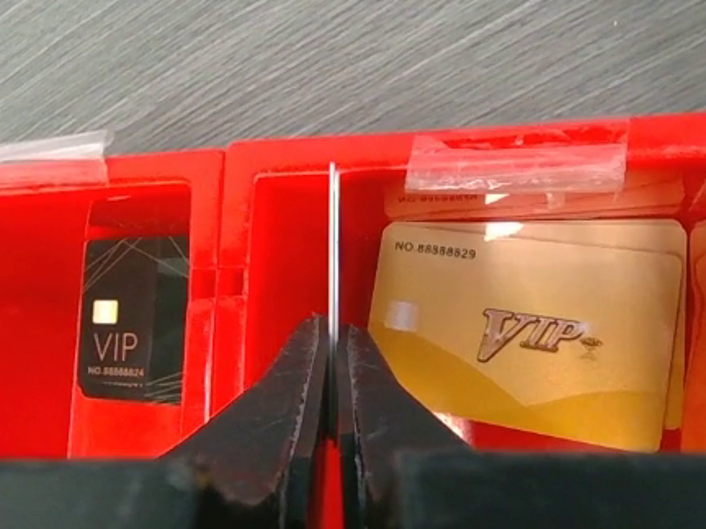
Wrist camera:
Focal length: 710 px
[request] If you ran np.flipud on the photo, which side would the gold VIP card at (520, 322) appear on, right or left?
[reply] Right
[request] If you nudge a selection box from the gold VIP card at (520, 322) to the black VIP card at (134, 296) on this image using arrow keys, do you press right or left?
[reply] Left
